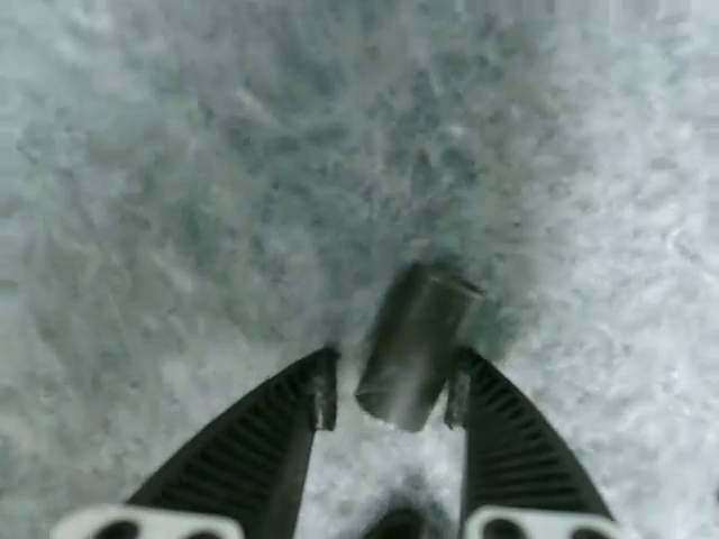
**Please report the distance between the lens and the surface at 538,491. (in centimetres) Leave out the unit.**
8.3

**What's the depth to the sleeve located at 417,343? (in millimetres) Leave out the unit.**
115

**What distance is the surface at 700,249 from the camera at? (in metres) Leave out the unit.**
0.122

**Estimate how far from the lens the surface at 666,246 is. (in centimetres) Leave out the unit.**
12.1

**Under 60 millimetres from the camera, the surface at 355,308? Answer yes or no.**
No

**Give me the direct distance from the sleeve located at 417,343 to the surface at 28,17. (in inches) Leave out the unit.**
4.1

